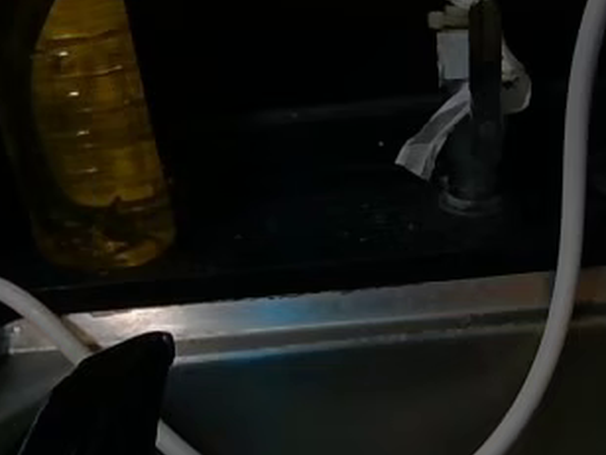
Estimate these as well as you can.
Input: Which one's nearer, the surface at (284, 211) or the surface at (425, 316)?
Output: the surface at (425, 316)
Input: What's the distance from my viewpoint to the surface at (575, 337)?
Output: 38.3 centimeters
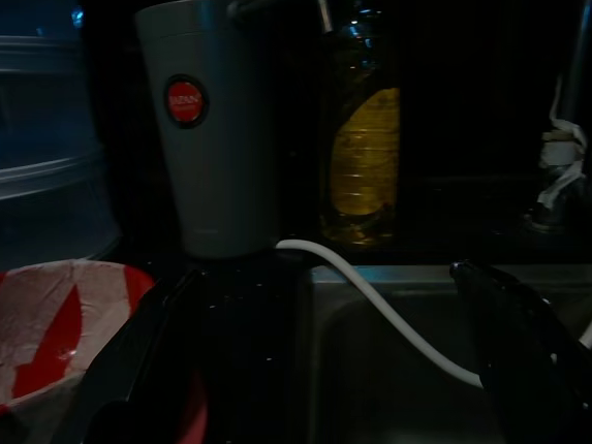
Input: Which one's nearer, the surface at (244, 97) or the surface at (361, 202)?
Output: the surface at (244, 97)
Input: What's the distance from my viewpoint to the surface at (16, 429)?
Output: 14.5 centimeters
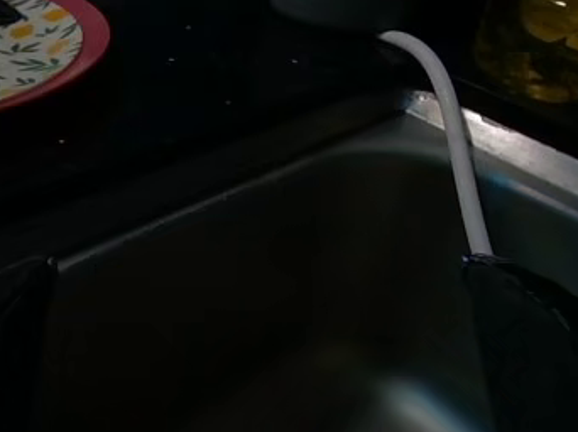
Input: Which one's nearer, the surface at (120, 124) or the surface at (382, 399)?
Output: the surface at (120, 124)
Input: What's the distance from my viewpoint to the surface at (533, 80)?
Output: 43.3 centimeters
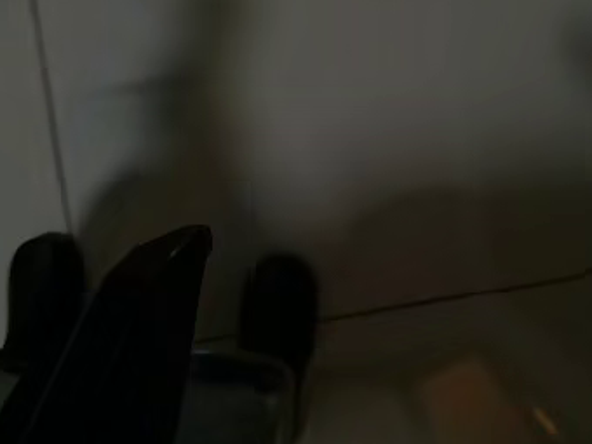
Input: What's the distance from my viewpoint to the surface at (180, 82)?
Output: 66.5 centimeters
